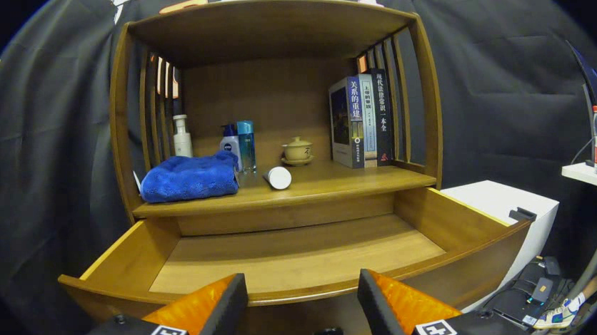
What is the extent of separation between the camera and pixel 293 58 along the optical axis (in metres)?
0.67

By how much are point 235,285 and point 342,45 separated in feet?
2.23

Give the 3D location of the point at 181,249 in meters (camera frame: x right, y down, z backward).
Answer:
(-0.239, 0.187, -0.405)

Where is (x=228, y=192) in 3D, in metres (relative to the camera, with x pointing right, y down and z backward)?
(-0.118, 0.046, -0.378)

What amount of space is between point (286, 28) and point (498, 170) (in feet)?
4.15

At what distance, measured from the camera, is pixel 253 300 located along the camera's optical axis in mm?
145

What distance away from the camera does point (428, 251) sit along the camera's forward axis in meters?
0.34

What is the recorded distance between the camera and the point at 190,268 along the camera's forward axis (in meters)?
0.34

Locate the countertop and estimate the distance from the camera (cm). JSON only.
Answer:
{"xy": [338, 180], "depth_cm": 43.5}

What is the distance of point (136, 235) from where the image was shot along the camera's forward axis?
0.930 feet

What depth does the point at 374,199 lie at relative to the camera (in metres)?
0.50

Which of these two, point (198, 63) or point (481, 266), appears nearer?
point (481, 266)

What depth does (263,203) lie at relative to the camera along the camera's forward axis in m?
0.34

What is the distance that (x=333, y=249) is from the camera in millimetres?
391

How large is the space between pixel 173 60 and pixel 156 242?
0.54 meters

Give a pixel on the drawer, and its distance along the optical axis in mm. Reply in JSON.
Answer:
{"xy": [296, 262], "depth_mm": 355}

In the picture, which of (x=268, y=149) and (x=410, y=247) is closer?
(x=410, y=247)

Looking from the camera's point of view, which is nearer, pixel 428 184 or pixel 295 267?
pixel 295 267

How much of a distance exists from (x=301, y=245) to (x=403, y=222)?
23.4 centimetres

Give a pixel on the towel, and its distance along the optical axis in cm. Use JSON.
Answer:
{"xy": [190, 178], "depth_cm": 36.3}
